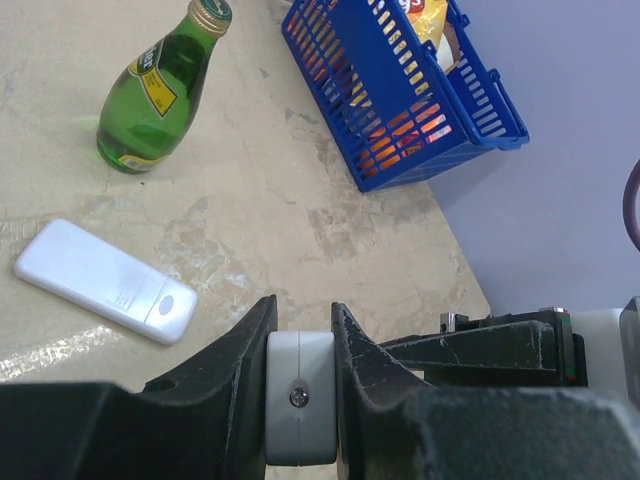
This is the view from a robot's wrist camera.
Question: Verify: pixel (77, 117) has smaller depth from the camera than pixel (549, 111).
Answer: Yes.

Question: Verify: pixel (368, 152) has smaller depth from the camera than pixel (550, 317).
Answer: No.

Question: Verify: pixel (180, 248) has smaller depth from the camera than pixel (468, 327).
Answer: No.

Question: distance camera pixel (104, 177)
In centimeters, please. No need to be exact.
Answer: Approximately 36 cm.

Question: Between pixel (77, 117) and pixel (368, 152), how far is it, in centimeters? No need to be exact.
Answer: Approximately 39 cm.

